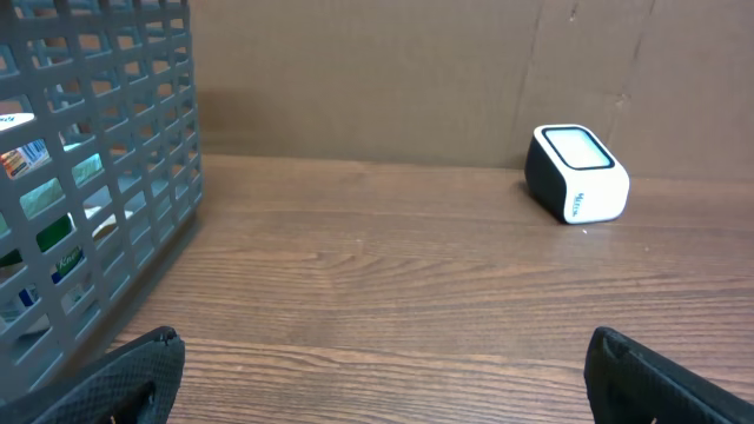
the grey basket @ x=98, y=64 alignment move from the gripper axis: 17 cm to the left / 5 cm up
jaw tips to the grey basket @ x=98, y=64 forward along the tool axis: 18 cm
